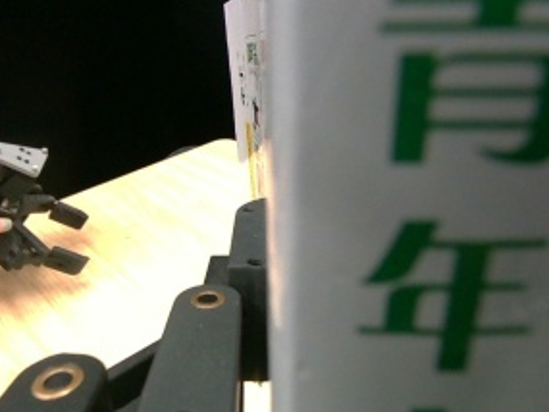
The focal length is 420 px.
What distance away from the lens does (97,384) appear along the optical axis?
2.51 inches

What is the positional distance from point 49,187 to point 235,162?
107.1cm

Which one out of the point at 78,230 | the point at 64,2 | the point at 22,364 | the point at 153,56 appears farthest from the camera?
the point at 153,56

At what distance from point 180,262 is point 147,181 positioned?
22.7 centimetres

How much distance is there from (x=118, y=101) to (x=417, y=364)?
1671 mm

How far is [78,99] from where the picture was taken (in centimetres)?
143.9

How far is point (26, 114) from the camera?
4.368ft

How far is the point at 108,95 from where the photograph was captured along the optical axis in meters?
1.51

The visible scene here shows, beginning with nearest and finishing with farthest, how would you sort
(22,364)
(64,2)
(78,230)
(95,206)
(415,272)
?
(415,272) → (22,364) → (78,230) → (95,206) → (64,2)

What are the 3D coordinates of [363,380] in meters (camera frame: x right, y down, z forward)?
(0.011, 0.022, 0.052)

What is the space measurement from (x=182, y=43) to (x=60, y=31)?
468 mm

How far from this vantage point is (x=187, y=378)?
63 mm

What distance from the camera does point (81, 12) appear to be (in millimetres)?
1332

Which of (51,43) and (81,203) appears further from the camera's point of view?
(51,43)

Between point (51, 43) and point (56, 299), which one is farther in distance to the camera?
point (51, 43)

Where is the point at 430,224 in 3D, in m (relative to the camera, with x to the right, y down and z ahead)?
(0.016, 0.002, 0.044)

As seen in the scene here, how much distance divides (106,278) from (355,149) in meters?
0.47

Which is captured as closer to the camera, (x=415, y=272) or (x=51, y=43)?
(x=415, y=272)

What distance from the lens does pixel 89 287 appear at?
0.45 metres

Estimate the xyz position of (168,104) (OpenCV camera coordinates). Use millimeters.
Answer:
(-439, -418, 1723)

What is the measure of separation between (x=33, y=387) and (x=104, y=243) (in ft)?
1.60

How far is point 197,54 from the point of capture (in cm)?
171.5

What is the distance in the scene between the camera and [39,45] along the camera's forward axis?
1.28 m
